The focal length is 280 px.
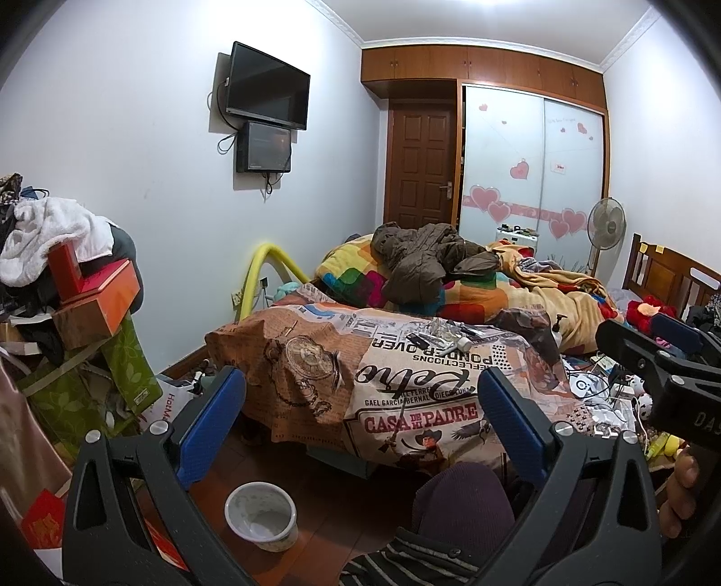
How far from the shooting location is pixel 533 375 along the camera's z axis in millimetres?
660

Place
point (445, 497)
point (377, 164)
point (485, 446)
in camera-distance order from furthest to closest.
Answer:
point (377, 164) → point (485, 446) → point (445, 497)

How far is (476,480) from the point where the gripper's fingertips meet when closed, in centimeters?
36.4

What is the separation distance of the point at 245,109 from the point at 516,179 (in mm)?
2248

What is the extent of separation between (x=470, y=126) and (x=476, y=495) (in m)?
2.704

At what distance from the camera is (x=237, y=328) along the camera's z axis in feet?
2.347

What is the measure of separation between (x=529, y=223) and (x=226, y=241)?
8.068 feet

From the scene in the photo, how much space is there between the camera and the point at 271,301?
5.929 feet

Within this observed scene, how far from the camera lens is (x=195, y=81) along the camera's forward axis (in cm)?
85.3

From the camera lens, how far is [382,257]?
3.927ft

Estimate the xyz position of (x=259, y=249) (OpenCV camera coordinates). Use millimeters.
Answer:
(-610, -246, 1584)

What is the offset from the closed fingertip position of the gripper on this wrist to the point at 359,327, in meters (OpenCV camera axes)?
(-0.003, 0.075, 0.705)

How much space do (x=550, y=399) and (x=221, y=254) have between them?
1554mm

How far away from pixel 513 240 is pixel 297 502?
2.212 m

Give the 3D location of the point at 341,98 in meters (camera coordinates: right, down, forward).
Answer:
(-0.173, -1.740, 2.063)

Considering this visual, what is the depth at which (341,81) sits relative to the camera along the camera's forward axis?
1.984 metres

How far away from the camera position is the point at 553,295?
915 millimetres

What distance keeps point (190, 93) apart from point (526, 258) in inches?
69.55

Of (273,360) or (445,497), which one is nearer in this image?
(445,497)

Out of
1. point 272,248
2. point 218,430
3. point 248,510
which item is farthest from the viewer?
point 272,248

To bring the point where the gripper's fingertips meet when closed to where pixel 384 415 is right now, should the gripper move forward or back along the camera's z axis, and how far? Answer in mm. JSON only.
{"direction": "forward", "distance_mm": 438}

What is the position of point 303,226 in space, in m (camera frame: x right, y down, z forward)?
(-0.429, -0.484, 2.023)

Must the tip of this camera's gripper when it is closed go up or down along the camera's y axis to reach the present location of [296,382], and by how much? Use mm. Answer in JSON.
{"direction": "down", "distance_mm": 178}

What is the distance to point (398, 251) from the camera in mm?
1037

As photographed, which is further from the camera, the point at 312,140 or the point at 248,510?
the point at 312,140

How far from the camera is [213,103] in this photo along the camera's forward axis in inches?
39.59

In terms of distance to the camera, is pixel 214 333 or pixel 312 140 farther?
pixel 312 140
